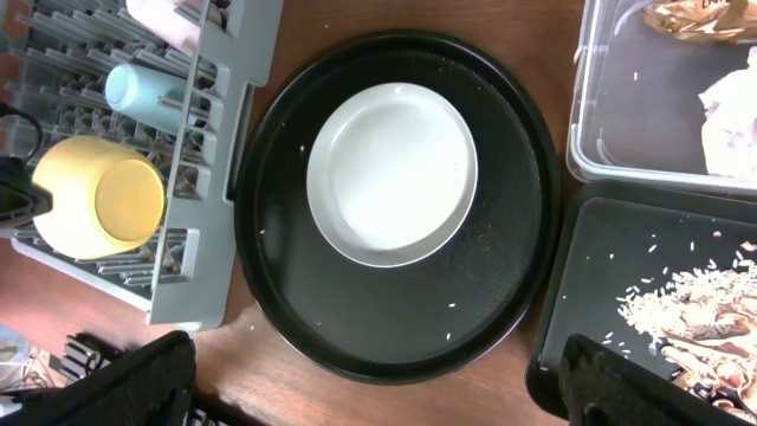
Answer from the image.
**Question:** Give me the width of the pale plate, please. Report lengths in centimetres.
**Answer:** 18.2 cm

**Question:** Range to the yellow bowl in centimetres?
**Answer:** 34.3 cm

